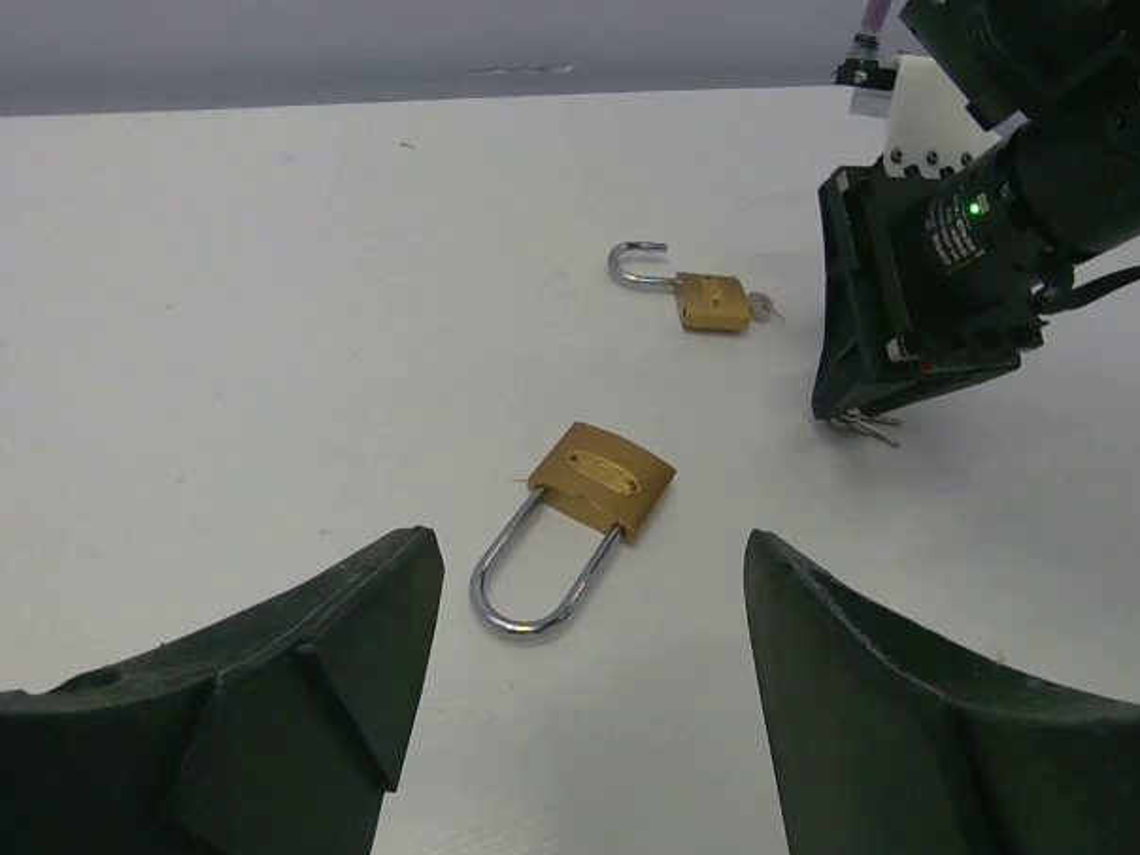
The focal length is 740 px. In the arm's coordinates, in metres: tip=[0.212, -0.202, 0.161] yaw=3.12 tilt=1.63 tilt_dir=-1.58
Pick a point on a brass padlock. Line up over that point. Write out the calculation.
Brass padlock: at (597, 476)
Spot straight below the gripper: (532, 792)
Error right in the picture ≈ 0.016 m
Error up in the picture ≈ 0.136 m
Picture right, in the arm's axes = (cos(yaw), sin(yaw)) = (cos(3.12), sin(3.12)) = (-1.000, 0.022)
Picture up, in the arm's axes = (-sin(yaw), cos(yaw)) = (-0.022, -1.000)
Move = error right × picture right + error up × picture up = 0.016 × (-1.000, 0.022) + 0.136 × (-0.022, -1.000) = (-0.019, -0.136) m
New position = tip + move = (0.212, -0.202) + (-0.019, -0.136) = (0.193, -0.338) m
Length of the move = √((-0.019)² + (-0.136)²) = 0.137 m
Lined up to begin with (within 0.02 m)? 0.137 ≥ 0.02, so no
